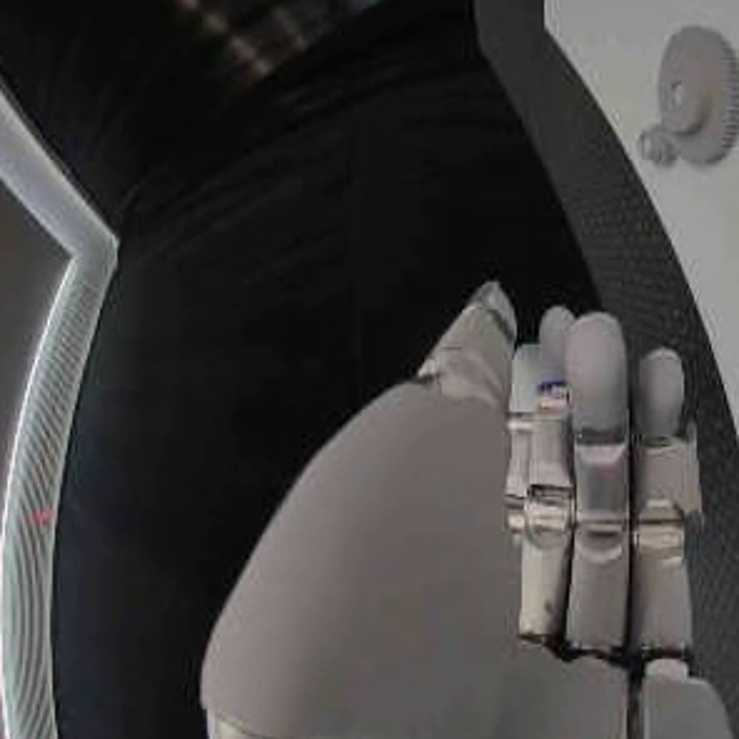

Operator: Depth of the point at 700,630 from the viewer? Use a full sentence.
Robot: The distance from the camera to the point at 700,630 comes out to 13.6 cm.
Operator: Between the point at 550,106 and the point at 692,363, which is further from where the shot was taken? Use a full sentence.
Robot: Comparing the point at 550,106 and the point at 692,363, the more distant object is the point at 550,106.
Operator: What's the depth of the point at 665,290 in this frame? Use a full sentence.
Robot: Looking through the camera, the point at 665,290 is about 17.8 cm away.
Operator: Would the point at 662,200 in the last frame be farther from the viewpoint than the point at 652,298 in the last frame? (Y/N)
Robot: N
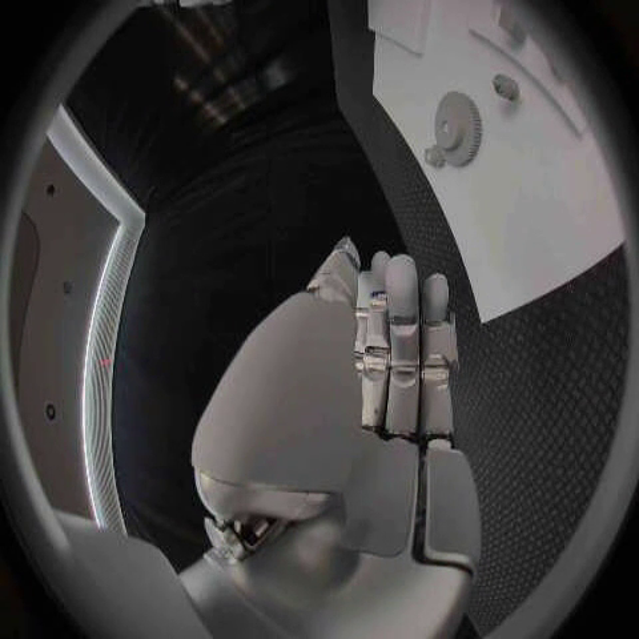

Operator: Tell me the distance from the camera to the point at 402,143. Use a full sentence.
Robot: The estimated depth of the point at 402,143 from the camera is 21.7 cm.
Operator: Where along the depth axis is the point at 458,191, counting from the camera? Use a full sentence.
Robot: From the look of it, the point at 458,191 is 13.8 cm from the camera.
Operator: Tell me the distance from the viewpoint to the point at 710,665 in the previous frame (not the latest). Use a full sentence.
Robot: The distance between the lens and the point at 710,665 in the previous frame (not the latest) is 11.7 cm.
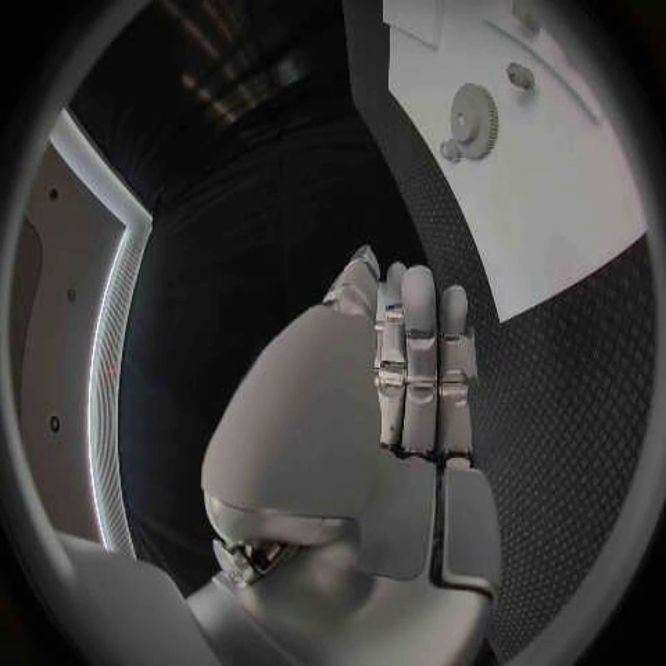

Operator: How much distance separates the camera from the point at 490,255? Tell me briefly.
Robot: The point at 490,255 sits 14.4 cm from the camera.
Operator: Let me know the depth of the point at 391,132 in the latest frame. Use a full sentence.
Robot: The distance from the camera to the point at 391,132 in the latest frame comes out to 28.4 cm.
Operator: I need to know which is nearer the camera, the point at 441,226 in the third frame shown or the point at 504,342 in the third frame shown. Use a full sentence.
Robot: Comparing the point at 441,226 in the third frame shown with the point at 504,342 in the third frame shown, the nearer to the camera is the point at 504,342 in the third frame shown.
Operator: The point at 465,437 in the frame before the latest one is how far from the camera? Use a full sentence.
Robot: The point at 465,437 in the frame before the latest one has a depth from the camera of 18.8 cm.
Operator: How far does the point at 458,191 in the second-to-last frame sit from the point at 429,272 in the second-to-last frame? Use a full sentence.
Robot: Measured in 3D, the distance from the point at 429,272 in the second-to-last frame to the point at 458,191 in the second-to-last frame is 12.3 cm.
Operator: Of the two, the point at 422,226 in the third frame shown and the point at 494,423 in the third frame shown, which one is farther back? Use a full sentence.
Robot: Measured from the camera, the farther of the point at 422,226 in the third frame shown and the point at 494,423 in the third frame shown is the point at 422,226 in the third frame shown.
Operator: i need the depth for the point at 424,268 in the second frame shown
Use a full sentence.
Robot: The distance from the camera to the point at 424,268 in the second frame shown is 26.2 cm.
